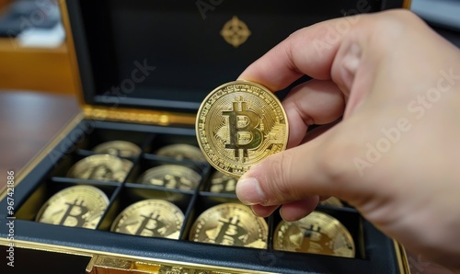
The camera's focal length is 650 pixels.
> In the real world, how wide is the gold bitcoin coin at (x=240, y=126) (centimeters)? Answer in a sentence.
The physical width of the gold bitcoin coin at (x=240, y=126) comes out to 4.0 cm.
